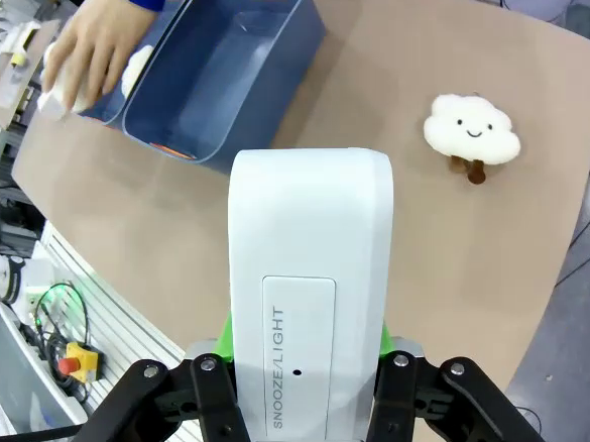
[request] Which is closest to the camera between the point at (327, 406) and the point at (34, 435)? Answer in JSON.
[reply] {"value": "point at (327, 406)"}
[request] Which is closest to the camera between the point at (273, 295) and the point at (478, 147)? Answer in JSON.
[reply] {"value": "point at (273, 295)"}
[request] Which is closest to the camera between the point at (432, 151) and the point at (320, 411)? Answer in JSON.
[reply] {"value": "point at (320, 411)"}
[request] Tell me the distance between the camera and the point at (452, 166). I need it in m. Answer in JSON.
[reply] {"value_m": 0.365}
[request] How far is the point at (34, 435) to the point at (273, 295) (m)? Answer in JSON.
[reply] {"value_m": 0.719}
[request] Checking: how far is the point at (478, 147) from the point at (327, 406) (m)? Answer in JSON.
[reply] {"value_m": 0.308}
